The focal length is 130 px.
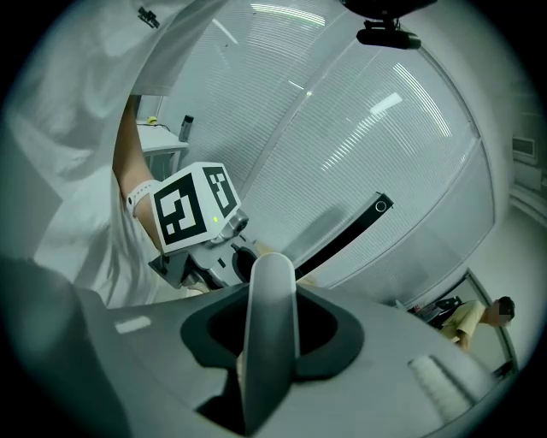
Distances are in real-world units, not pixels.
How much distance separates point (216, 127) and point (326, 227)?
43.35 inches

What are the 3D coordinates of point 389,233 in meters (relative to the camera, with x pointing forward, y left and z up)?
(0.816, -0.920, -0.101)

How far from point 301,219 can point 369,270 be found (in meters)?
0.852

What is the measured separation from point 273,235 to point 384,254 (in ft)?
3.212

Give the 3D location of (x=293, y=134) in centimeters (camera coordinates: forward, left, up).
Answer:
(71.4, -13.2, 53.5)

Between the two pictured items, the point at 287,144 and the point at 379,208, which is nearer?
the point at 379,208

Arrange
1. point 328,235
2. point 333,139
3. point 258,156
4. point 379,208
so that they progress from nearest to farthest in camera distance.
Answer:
1. point 379,208
2. point 333,139
3. point 258,156
4. point 328,235

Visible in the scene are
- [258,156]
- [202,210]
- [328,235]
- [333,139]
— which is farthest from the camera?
[328,235]

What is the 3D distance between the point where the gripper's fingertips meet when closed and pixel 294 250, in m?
1.039

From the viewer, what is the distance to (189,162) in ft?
3.082

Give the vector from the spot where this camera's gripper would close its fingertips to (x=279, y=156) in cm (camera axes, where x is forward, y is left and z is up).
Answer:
(68.7, -5.7, 47.7)

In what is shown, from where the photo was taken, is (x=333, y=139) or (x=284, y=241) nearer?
(x=333, y=139)

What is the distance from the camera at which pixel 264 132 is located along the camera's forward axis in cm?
73.6

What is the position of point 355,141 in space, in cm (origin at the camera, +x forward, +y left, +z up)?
(63.9, -50.9, 48.4)

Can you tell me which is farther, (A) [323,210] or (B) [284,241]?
(B) [284,241]

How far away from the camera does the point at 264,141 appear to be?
765 millimetres

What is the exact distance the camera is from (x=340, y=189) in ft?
2.603

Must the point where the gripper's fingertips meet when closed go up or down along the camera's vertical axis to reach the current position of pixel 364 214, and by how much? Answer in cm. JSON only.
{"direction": "up", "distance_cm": 8.5}

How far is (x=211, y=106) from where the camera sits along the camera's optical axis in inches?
27.45

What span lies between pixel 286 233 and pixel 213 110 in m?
1.087

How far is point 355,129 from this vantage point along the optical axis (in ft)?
1.988

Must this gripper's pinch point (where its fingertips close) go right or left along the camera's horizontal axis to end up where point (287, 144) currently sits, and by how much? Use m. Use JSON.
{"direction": "right", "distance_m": 0.104}

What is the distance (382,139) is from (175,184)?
3.362 ft

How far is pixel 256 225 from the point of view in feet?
3.554

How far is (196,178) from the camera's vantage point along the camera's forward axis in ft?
0.363

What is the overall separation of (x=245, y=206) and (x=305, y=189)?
1.583ft

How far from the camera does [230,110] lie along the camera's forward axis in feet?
2.295
